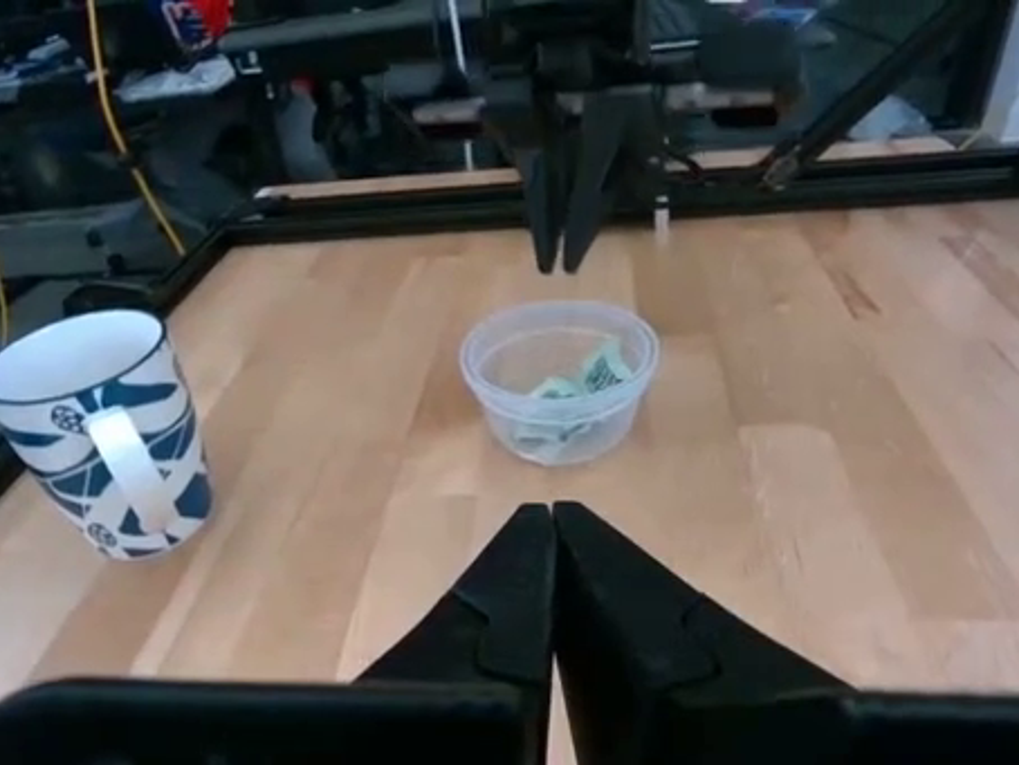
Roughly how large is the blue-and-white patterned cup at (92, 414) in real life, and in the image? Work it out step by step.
Physical span ≈ 12.4 cm
Edges: (58, 324), (146, 555)
Apparent span = √((146 - 58)² + (555 - 324)²) = 247 px
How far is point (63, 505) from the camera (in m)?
0.348
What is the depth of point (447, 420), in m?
0.443
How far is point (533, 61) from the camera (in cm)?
32.8
